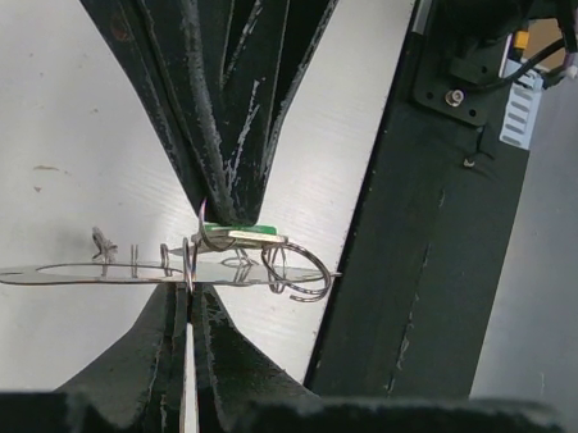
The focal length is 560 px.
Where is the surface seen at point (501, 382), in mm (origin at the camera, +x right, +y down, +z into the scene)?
(168, 133, 475)

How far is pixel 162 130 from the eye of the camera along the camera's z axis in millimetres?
131

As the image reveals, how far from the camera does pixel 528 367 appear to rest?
48.4cm

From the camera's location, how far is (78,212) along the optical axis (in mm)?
388

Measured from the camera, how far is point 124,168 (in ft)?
1.319

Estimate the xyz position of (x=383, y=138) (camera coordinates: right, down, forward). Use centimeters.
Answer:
(7.4, -6.2, 46.8)

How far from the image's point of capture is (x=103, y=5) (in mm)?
116

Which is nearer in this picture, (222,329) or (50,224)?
(222,329)

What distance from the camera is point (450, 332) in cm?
46.6

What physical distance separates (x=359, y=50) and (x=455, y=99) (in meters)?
0.088

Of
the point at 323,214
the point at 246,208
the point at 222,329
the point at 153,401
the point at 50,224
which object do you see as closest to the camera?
the point at 153,401

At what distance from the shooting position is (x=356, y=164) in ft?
1.504

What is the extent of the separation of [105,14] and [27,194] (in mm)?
301

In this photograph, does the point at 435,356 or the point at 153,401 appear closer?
the point at 153,401

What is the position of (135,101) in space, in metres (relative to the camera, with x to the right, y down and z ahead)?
(-0.117, -0.087, 0.410)

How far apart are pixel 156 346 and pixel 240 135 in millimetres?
62

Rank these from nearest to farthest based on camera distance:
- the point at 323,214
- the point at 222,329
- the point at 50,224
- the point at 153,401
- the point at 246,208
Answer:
1. the point at 153,401
2. the point at 222,329
3. the point at 246,208
4. the point at 50,224
5. the point at 323,214

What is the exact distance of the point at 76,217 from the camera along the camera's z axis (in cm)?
38.7

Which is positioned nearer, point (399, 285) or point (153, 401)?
point (153, 401)

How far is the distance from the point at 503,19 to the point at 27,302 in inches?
16.44

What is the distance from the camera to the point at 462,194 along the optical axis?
0.483m

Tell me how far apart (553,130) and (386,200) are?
0.169m

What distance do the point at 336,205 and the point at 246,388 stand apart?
0.374m
